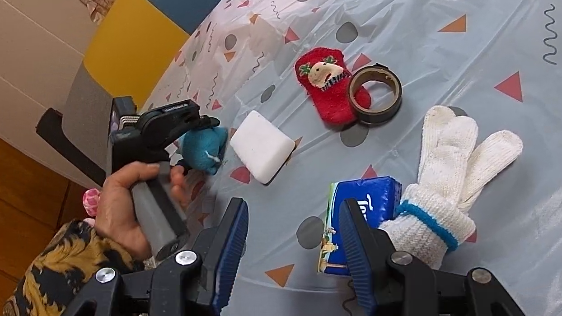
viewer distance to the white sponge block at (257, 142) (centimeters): 32.0
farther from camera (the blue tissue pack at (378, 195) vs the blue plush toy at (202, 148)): blue plush toy
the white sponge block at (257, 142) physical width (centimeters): 5.5
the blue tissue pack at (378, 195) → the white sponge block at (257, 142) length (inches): 6.8
